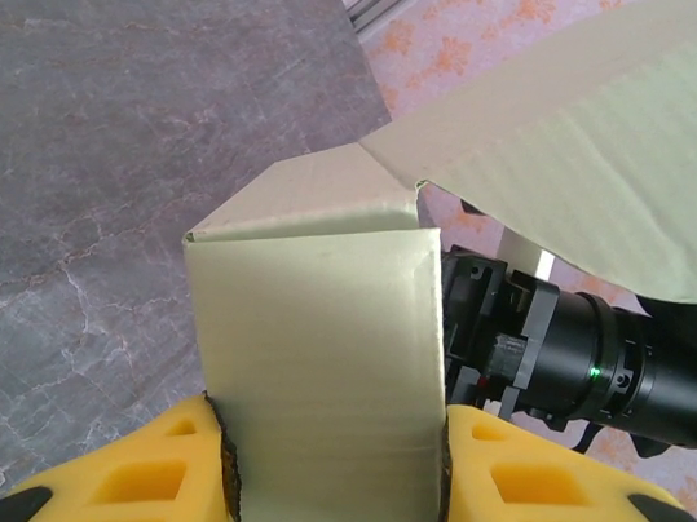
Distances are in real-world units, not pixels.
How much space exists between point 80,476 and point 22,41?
1.144 feet

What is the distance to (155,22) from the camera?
41.5cm

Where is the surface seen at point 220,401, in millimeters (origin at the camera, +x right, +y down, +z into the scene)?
(-21, 23, 84)

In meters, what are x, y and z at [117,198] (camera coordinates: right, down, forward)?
(-0.155, -0.042, 0.333)

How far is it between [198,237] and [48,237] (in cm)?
25.9

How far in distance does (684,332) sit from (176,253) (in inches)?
11.77

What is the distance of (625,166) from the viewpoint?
78 mm

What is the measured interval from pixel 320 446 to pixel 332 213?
0.125 feet

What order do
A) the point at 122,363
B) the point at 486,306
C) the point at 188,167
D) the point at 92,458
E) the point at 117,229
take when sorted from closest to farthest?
the point at 92,458
the point at 486,306
the point at 122,363
the point at 117,229
the point at 188,167

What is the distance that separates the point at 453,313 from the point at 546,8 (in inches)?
22.88

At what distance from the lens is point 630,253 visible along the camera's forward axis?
79 millimetres

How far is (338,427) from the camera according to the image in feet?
0.272

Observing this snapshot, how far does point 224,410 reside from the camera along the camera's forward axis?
0.084m

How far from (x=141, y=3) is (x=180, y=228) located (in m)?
0.202

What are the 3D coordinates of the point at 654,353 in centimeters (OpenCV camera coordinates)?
(13.3, 4.0, 22.5)

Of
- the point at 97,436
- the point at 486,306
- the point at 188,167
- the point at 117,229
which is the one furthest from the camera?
the point at 188,167

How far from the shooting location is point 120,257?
0.322 meters

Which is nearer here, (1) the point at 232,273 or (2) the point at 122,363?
(1) the point at 232,273

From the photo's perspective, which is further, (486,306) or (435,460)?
(486,306)

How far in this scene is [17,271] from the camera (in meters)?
0.271

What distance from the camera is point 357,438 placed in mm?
83

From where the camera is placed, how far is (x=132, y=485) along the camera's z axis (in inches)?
2.84
